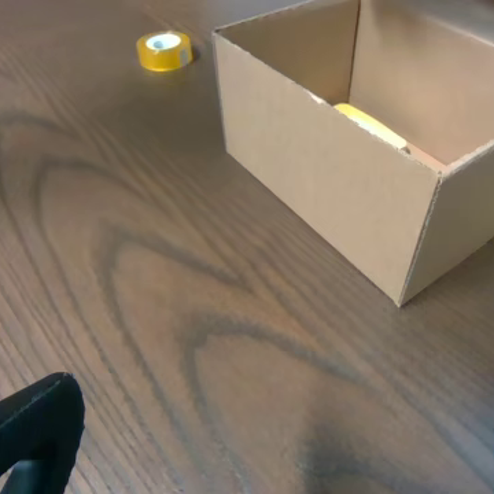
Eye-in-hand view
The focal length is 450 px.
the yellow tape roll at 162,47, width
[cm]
Roughly 5.5 centimetres.
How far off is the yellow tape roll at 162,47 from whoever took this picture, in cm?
The camera is 45.1 centimetres from the yellow tape roll at 162,47.
